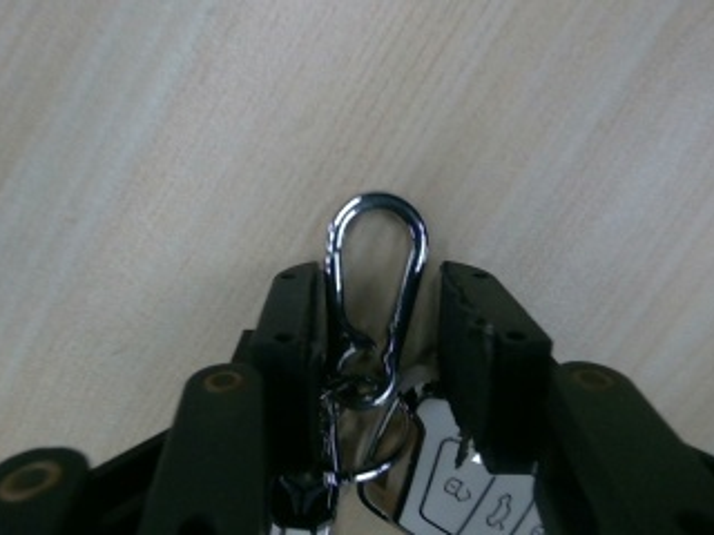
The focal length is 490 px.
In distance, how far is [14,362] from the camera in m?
0.107

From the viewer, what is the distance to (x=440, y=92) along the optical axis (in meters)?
0.104

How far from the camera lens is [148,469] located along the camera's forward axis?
60 millimetres

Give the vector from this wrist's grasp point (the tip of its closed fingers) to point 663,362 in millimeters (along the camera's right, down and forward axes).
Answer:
(66, 15, 2)

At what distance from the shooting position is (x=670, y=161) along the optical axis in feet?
0.357

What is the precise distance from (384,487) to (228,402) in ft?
0.163

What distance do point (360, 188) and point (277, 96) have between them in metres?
0.026

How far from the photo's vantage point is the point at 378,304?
0.313 feet

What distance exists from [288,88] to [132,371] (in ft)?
0.236

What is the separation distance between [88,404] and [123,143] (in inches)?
2.35

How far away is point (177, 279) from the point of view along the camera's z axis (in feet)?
0.348

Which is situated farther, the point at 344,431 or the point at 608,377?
the point at 344,431

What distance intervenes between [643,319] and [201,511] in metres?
0.107

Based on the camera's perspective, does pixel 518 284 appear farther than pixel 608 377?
Yes

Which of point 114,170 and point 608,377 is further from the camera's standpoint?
point 114,170

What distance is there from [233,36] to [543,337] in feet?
0.274

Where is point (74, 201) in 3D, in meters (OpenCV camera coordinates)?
(-0.061, -0.014, 0.102)

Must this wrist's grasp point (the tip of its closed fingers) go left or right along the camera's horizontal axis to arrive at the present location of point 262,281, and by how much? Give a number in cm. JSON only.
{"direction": "left", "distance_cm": 2.8}

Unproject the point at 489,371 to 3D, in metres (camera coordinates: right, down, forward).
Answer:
(0.018, 0.014, 0.068)

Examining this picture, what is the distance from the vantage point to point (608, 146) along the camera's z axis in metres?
0.107

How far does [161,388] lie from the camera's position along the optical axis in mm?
110

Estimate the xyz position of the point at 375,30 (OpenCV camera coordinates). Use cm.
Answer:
(0.4, -5.0, 10.1)

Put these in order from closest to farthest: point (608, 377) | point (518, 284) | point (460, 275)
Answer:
point (608, 377) < point (460, 275) < point (518, 284)

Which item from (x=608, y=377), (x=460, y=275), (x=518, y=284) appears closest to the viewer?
(x=608, y=377)

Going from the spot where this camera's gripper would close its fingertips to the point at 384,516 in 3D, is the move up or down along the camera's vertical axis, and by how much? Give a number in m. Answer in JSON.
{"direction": "down", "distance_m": 0.043}

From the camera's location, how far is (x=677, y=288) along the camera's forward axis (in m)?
0.113

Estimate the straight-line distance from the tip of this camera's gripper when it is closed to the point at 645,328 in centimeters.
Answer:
6.1
